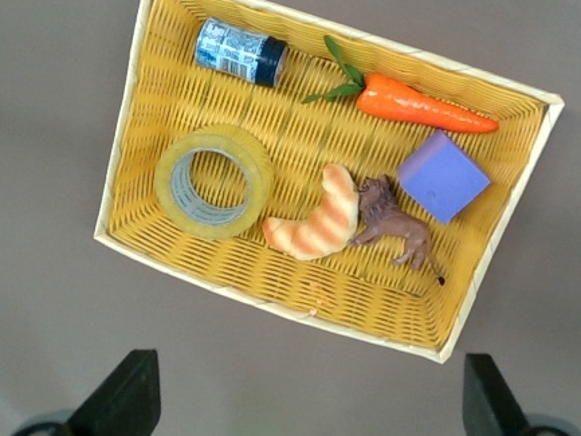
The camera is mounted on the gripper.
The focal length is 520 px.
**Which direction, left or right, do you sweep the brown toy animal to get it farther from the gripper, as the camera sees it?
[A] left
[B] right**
[B]

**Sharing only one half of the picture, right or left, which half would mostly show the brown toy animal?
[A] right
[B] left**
[A]

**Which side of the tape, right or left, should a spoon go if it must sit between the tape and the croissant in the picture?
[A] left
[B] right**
[B]

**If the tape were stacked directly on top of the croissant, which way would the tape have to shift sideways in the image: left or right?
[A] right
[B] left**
[A]

